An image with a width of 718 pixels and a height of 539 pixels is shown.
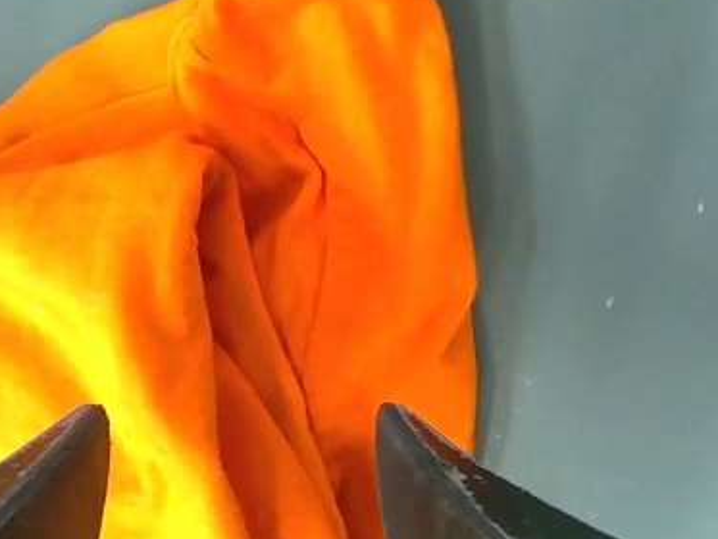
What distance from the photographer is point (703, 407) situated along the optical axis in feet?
0.593

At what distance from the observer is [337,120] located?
0.583ft

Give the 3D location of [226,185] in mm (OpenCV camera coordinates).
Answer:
(-32, -20, 182)

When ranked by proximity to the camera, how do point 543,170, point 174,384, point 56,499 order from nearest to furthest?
point 56,499, point 174,384, point 543,170

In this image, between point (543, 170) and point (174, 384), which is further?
point (543, 170)

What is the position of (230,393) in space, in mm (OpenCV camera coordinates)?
(-32, 31, 182)

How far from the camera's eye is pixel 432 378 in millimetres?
189

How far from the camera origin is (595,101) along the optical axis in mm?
179

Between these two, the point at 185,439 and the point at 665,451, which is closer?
the point at 185,439

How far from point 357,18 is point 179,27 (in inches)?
1.76

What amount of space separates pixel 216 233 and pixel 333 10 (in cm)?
5.8

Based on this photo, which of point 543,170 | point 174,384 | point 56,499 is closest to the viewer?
point 56,499

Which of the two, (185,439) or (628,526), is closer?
(185,439)

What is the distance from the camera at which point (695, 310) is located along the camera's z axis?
17.8cm

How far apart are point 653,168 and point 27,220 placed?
14.6 cm

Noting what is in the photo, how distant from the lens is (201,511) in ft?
0.559

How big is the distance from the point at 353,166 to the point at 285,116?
0.067 feet

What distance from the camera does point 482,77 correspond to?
0.188m

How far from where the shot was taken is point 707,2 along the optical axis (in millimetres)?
167

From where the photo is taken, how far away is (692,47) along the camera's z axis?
0.170 m

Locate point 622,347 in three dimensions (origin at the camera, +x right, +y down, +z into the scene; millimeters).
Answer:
(61, 19, 185)

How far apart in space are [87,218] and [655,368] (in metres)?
0.137
